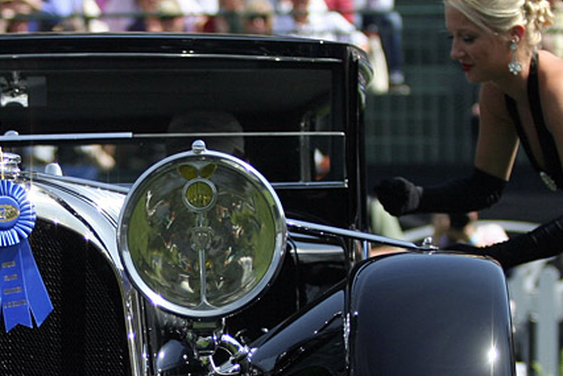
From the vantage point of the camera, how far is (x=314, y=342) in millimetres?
6128

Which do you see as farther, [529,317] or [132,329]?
[529,317]

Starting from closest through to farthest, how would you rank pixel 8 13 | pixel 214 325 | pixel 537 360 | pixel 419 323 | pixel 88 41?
pixel 419 323
pixel 214 325
pixel 88 41
pixel 537 360
pixel 8 13

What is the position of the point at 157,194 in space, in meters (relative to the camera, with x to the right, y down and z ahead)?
(-0.24, 0.01, 6.17)

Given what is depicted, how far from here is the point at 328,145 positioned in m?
8.30

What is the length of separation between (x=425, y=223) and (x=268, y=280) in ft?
33.7

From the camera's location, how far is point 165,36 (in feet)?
26.5

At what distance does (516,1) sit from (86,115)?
5.31ft

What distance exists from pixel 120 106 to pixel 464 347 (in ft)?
9.01

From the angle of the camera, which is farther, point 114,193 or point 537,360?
point 537,360

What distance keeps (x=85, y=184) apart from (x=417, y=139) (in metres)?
10.1

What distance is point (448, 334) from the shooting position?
18.6 feet

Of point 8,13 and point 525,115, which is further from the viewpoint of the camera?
point 8,13

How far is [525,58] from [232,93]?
4.31 ft

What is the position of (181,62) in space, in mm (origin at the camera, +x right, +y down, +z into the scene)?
(-255, -319, 8103)

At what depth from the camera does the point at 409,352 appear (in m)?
5.63

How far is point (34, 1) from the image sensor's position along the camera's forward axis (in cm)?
1895

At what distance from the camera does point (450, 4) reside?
7.08 metres

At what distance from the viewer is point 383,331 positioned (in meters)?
5.71

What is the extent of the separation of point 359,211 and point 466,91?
29.7 feet

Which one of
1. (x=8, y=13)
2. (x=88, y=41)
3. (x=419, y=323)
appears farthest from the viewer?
(x=8, y=13)

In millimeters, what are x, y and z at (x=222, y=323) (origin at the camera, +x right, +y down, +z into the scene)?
(-127, 290, 6804)

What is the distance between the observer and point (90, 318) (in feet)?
21.1
